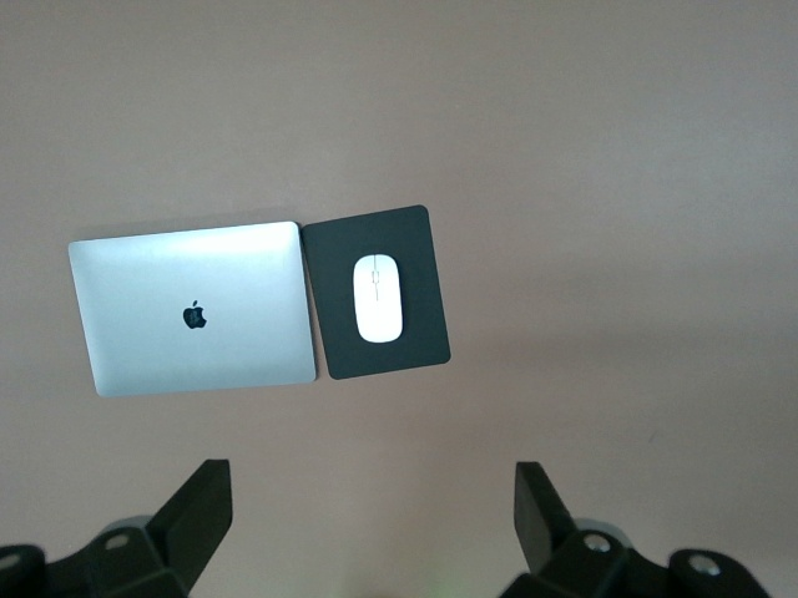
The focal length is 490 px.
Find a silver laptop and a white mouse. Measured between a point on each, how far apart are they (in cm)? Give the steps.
Silver laptop: at (195, 310), depth ≈ 63.2 cm
White mouse: at (375, 277), depth ≈ 60.8 cm
Offset in the image plane ≈ 24.2 cm
Depth offset = 63.2 − 60.8 = 2.4 cm
Straight-line distance = √(offset in the image plane² + depth offset²) = √(24.2² + 2.4²) = 24.3 cm
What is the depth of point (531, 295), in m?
0.626
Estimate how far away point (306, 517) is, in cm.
68.2
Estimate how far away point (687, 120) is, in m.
0.588
